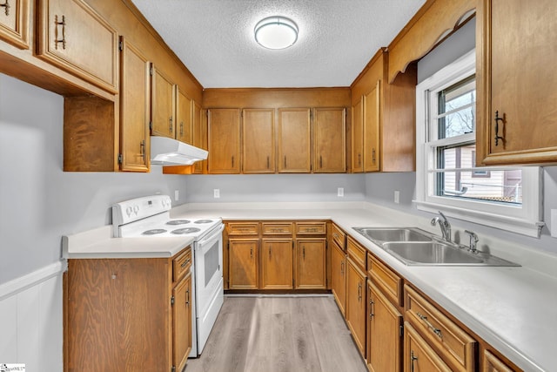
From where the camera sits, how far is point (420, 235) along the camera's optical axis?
6.50 ft

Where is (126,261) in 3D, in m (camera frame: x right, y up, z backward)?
(-0.89, -0.45, -1.54)

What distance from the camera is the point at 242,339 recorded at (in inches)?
85.2

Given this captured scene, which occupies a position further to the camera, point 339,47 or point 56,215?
point 339,47

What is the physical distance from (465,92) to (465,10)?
0.66 m

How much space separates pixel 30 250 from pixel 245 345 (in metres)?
1.56

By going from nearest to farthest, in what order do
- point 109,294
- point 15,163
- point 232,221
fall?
point 15,163, point 109,294, point 232,221

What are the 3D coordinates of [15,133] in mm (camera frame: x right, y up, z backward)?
(-1268, 252, -1265)

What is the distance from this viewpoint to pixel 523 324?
0.78 m

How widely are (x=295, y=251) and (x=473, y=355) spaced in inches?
84.2

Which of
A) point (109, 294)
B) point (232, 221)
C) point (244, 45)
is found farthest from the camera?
point (232, 221)

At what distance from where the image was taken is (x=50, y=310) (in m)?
1.43

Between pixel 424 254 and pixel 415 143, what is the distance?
3.32ft

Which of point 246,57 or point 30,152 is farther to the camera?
point 246,57

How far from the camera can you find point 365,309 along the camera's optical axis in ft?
5.88

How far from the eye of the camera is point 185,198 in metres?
3.44

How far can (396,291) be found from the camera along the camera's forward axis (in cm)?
133

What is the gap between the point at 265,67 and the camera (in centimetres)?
254

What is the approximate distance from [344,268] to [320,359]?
0.74 m

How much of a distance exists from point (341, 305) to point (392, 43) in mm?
2297

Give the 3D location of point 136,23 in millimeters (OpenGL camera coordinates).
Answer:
(-941, 1077, -1736)

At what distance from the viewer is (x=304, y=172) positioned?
3.23 m

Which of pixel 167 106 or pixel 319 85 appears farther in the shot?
pixel 319 85
